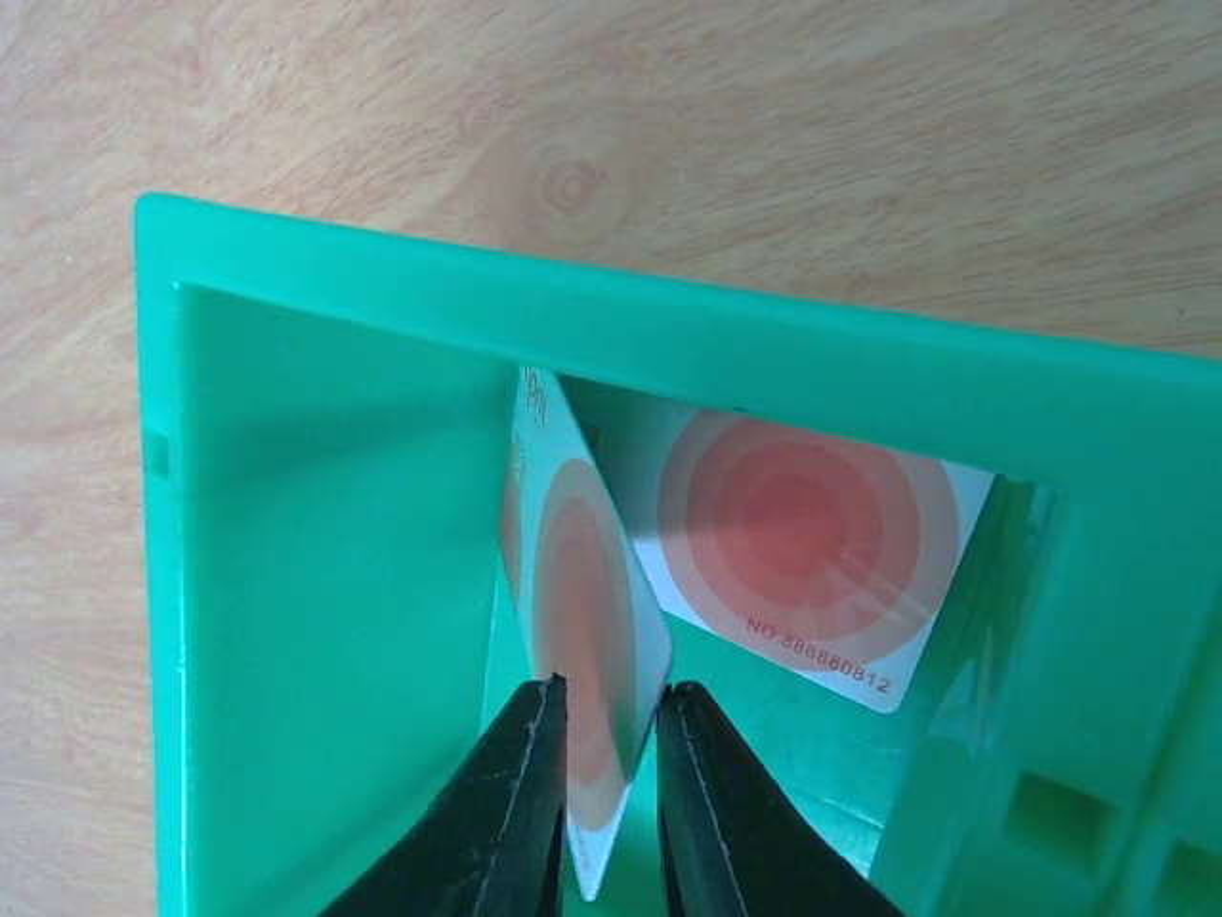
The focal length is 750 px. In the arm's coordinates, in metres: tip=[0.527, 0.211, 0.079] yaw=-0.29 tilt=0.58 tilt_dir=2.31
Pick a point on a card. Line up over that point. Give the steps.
Card: pixel (592, 619)
Going straight down, the gripper lands at: (613, 716)
Offset right in the picture ≈ -0.010 m
Offset up in the picture ≈ 0.008 m
Picture right, in the arm's axes = (cos(yaw), sin(yaw)) = (cos(-0.29), sin(-0.29)) = (0.958, -0.286)
Picture up, in the arm's axes = (-sin(yaw), cos(yaw)) = (0.286, 0.958)
Move = offset right * picture right + offset up * picture up = -0.010 * (0.958, -0.286) + 0.008 * (0.286, 0.958) = (-0.007, 0.011) m
New position = tip + move = (0.527, 0.211) + (-0.007, 0.011) = (0.520, 0.222) m
Length of the move = sqrt((-0.007)^2 + 0.011^2) = 0.013 m
Lined up before the move (within 0.02 m)? 0.013 < 0.02, so yes
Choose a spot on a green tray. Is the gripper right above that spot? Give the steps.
Green tray: pixel (329, 367)
Going straight down, the gripper lands at: (613, 716)
Offset right in the picture ≈ -0.052 m
Offset up in the picture ≈ 0.043 m
Picture right, in the arm's axes = (cos(yaw), sin(yaw)) = (cos(-0.29), sin(-0.29)) = (0.958, -0.286)
Picture up, in the arm's axes = (-sin(yaw), cos(yaw)) = (0.286, 0.958)
Move = offset right * picture right + offset up * picture up = -0.052 * (0.958, -0.286) + 0.043 * (0.286, 0.958) = (-0.038, 0.056) m
New position = tip + move = (0.527, 0.211) + (-0.038, 0.056) = (0.489, 0.267) m
Length of the move = sqrt((-0.038)^2 + 0.056^2) = 0.068 m
Lined up (within 0.02 m)? 0.068 >= 0.02, so no
